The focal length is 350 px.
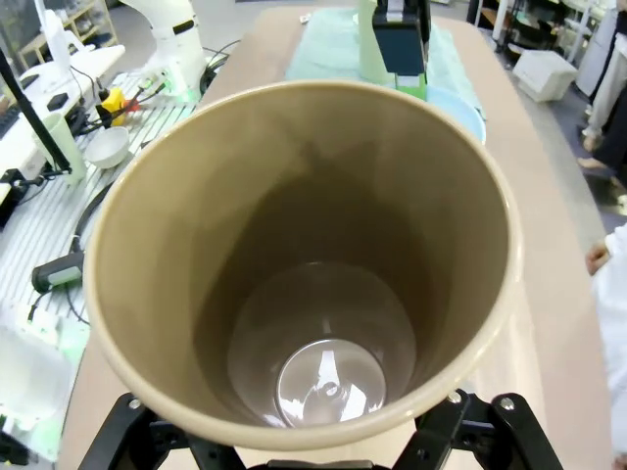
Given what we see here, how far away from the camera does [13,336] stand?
354mm

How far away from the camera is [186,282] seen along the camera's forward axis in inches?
4.80

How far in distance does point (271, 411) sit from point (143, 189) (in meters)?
0.11

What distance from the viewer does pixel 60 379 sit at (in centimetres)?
42.3

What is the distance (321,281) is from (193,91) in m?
0.84

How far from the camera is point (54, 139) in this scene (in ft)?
1.78

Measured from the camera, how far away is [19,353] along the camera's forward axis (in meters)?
0.35

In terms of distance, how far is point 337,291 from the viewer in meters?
0.17

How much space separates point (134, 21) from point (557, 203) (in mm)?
4504

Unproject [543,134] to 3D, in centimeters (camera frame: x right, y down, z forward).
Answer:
(146.5, -71.0, 187.1)

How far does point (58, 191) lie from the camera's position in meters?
0.67

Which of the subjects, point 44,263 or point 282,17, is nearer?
point 44,263

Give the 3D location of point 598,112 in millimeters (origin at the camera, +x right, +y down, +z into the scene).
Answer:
(1863, -876, 1677)

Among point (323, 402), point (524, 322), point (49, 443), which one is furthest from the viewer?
point (49, 443)

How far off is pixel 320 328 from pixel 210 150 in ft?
0.33

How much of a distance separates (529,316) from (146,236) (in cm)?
38.3

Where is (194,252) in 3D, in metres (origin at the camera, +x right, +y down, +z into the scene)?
(-0.044, 0.002, 0.124)

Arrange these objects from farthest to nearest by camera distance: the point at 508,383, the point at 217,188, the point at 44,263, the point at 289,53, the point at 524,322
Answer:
the point at 289,53
the point at 44,263
the point at 524,322
the point at 508,383
the point at 217,188

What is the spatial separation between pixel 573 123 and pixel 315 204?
2.74m

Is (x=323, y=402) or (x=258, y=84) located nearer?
(x=323, y=402)

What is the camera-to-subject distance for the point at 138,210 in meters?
0.10

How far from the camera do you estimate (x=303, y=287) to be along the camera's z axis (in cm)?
16.6

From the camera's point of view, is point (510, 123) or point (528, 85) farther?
point (528, 85)
